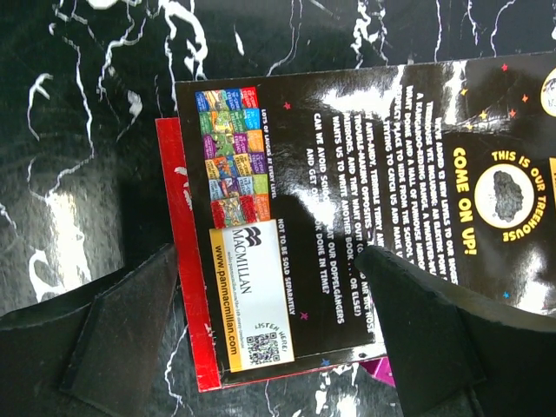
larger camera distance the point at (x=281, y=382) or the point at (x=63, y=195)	The point at (x=281, y=382).
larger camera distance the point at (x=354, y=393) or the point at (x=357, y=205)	The point at (x=354, y=393).
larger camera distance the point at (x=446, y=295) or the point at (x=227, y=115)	The point at (x=227, y=115).
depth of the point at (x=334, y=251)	0.146 metres.
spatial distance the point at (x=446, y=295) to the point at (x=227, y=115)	0.101 metres.
